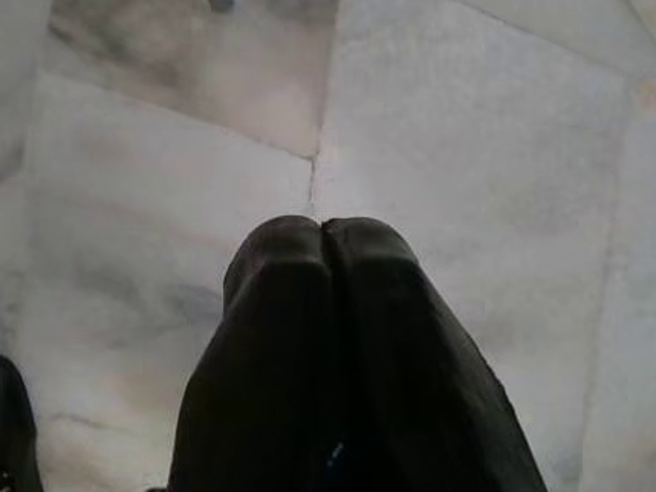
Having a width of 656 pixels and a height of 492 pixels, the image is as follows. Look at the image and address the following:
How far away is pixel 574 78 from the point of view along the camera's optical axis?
0.672 metres

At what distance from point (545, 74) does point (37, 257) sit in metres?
0.573

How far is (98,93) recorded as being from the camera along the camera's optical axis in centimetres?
63.0

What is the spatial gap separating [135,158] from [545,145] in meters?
0.435

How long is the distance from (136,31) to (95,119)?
0.104 meters

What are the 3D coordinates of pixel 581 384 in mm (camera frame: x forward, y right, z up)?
(678, 263, -143)

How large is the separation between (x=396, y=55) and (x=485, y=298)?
27.4 cm

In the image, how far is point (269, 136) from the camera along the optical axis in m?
0.643

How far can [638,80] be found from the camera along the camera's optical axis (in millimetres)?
678

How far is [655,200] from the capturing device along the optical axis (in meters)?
0.681

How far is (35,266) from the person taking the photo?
630mm

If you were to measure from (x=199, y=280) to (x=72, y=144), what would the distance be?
196 millimetres

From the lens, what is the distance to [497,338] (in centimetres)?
67.0

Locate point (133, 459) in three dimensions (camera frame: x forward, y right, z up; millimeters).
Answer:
(641, -200, -218)

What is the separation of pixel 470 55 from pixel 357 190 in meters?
0.190

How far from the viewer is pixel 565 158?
672 mm

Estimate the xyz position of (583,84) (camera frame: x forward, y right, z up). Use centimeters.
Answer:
(67.3, 27.4, 17.5)

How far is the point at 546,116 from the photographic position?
0.670 m
